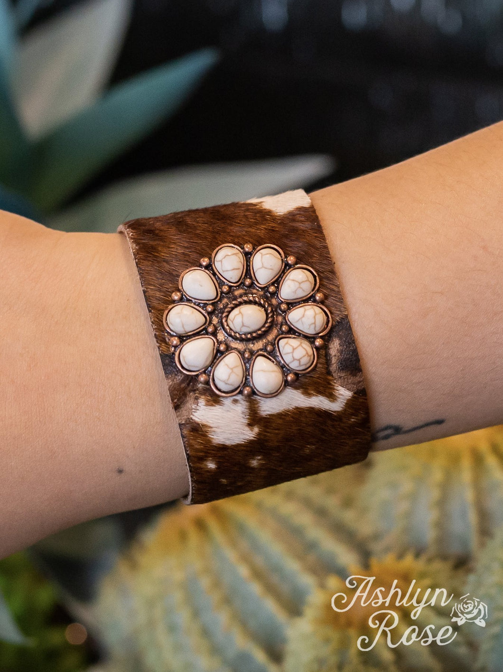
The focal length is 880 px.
which is deeper the copper flower concho or the green agave leaf near column 190, row 191
The green agave leaf
To grasp the copper flower concho, what opening width is needed (centimeters)? Roughly is fine.
4cm
the cowhide leather cuff broader than 7cm
No
how long is the cowhide leather cuff
[centimeters] Roughly is fine.
6cm
